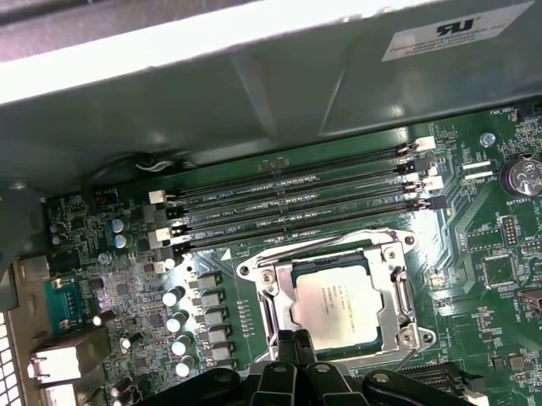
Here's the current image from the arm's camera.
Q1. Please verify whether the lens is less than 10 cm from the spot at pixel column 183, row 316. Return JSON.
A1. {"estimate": false}

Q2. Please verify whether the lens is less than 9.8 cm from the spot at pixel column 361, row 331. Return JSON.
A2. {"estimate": false}

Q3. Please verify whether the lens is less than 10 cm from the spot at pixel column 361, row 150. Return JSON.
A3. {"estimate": false}

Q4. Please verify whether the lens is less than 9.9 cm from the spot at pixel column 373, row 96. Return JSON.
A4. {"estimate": false}

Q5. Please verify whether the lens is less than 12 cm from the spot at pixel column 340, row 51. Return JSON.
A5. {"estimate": true}

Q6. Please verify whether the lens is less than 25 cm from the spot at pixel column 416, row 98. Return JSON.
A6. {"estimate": true}

